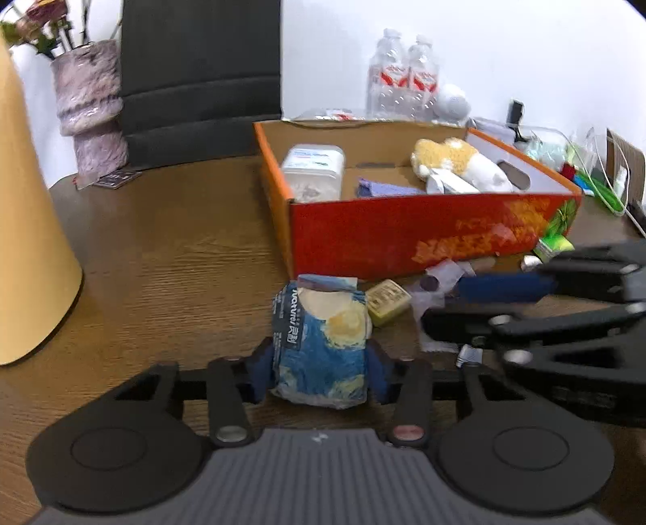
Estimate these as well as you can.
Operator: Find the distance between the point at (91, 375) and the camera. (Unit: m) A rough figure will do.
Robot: about 0.14 metres
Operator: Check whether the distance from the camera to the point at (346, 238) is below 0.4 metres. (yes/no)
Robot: yes
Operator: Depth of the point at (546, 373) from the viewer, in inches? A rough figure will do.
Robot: about 3 inches
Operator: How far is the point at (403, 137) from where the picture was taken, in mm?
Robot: about 378 millimetres
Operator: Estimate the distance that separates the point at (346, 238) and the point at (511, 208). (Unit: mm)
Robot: about 143 millimetres
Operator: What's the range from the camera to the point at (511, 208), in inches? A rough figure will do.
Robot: about 8 inches
